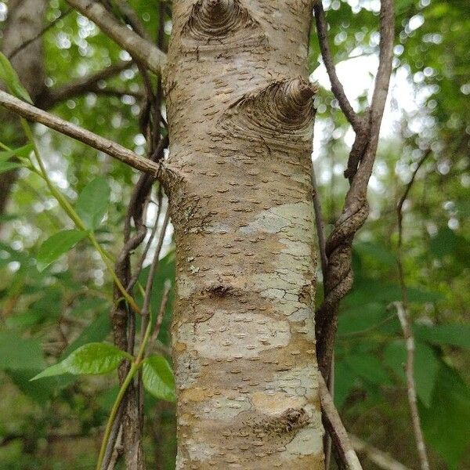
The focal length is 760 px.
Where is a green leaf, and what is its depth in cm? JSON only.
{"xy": [88, 361], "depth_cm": 48.5}
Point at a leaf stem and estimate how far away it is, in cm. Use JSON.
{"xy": [76, 217], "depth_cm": 56.5}
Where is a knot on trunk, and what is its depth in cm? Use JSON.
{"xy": [276, 113], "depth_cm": 46.2}
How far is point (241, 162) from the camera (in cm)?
46.0
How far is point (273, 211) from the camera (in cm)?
45.7
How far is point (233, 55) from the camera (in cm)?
48.3
